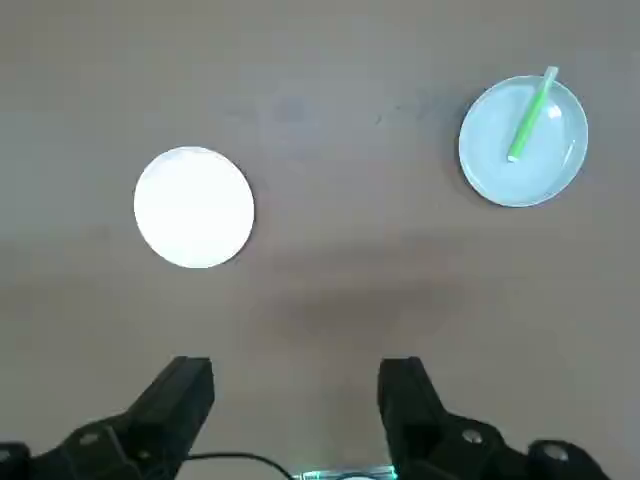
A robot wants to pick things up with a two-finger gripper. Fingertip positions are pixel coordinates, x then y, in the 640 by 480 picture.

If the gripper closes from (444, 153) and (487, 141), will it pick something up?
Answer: Yes

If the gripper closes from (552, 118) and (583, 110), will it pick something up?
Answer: Yes

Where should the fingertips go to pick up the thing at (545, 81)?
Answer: [[503, 139], [525, 160]]

